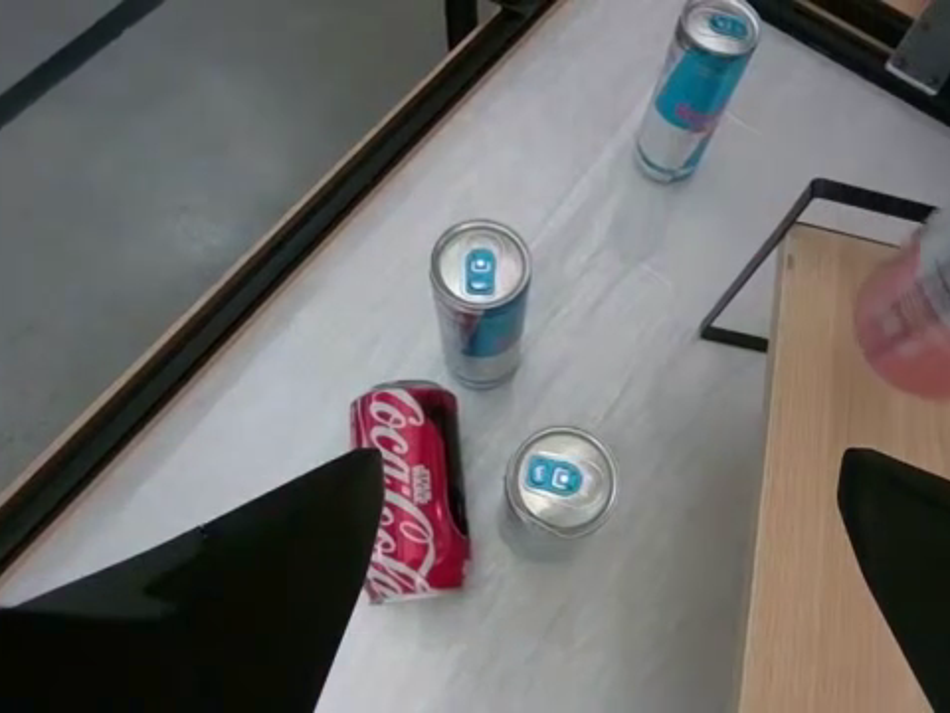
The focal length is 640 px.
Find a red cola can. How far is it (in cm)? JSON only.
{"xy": [406, 408], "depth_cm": 36.6}
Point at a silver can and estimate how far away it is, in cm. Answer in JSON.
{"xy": [481, 258], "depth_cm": 32.7}
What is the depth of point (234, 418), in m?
0.42
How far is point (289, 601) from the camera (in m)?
0.08
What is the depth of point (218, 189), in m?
1.43
